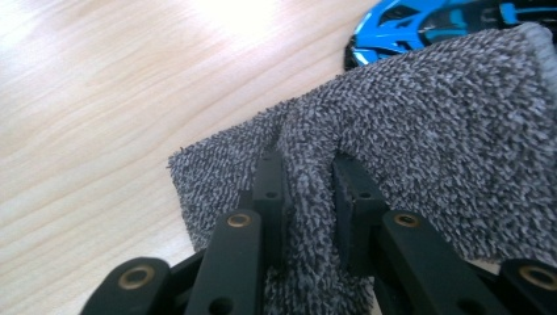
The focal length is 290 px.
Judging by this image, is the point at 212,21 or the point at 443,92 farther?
the point at 212,21

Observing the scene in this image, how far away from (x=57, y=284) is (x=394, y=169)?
14.9 centimetres

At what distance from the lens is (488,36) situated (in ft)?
0.265

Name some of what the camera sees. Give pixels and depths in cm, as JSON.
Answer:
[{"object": "grey cloth", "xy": [422, 146], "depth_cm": 8.4}]

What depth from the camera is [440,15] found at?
0.448 ft

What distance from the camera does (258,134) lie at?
9.9 centimetres

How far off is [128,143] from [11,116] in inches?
3.04

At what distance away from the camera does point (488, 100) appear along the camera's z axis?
77 mm

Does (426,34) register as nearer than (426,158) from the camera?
No

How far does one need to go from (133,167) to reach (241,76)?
0.075 meters

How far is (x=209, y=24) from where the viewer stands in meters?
0.179

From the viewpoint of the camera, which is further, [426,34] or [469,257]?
[426,34]

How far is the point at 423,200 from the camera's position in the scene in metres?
0.086

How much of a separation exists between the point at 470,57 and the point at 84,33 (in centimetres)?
21.5

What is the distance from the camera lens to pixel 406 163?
0.283 ft

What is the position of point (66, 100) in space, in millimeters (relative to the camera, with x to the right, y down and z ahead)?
(-123, -33, 164)

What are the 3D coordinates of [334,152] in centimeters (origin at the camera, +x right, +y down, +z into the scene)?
(1.6, -0.1, 8.4)

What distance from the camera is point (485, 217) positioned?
80 millimetres
